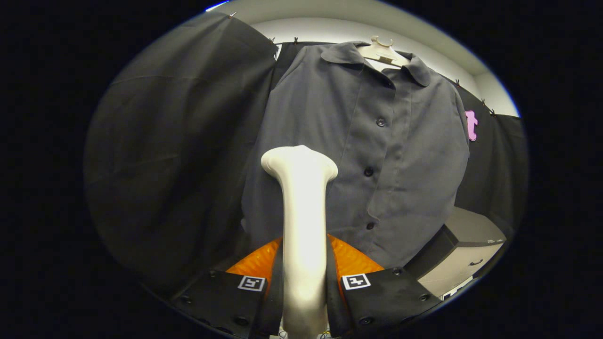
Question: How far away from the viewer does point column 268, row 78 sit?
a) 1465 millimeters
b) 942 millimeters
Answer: b

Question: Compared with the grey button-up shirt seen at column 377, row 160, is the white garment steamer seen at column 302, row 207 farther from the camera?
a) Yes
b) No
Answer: b

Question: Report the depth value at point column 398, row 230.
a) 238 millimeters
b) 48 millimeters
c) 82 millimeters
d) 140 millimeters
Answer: a

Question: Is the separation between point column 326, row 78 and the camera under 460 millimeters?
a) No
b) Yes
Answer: b

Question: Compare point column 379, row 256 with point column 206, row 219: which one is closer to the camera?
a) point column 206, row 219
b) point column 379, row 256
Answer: b

